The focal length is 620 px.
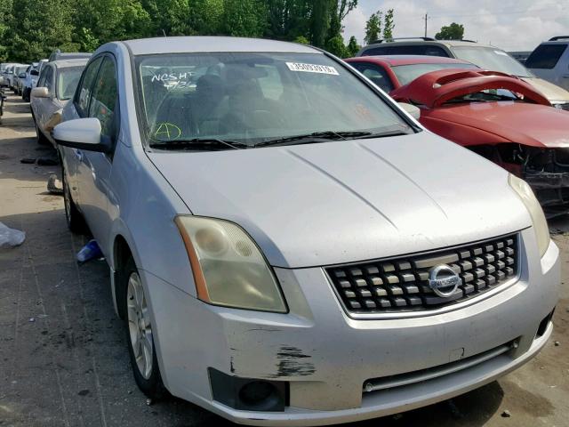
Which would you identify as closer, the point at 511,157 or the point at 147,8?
the point at 511,157

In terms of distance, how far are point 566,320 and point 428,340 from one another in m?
1.98

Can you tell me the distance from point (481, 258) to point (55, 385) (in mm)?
2127

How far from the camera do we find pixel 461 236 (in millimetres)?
2438

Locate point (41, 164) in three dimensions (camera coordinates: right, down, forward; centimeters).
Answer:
(-372, -75, 944)

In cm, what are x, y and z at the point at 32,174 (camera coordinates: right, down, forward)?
(-355, -55, 870)

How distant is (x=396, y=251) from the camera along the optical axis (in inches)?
91.0

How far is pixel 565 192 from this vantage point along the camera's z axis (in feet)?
18.5

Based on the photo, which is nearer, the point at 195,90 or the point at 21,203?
the point at 195,90

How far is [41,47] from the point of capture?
46.5 meters

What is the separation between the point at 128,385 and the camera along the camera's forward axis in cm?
306

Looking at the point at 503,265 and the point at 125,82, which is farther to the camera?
the point at 125,82

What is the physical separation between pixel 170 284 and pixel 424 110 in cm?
431

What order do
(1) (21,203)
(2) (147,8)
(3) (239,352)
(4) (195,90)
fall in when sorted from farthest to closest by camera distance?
(2) (147,8) → (1) (21,203) → (4) (195,90) → (3) (239,352)

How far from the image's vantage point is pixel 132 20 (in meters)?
51.1

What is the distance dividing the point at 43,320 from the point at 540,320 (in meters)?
2.86

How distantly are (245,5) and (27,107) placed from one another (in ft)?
126

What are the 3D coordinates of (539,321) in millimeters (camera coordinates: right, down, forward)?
(1090, 462, 2639)

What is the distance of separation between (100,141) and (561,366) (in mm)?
2738

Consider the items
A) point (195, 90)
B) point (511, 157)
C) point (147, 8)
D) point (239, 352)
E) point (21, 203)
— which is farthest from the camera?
point (147, 8)

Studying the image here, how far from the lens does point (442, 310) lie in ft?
7.64

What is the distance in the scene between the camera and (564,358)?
336 cm

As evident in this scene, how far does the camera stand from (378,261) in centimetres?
230
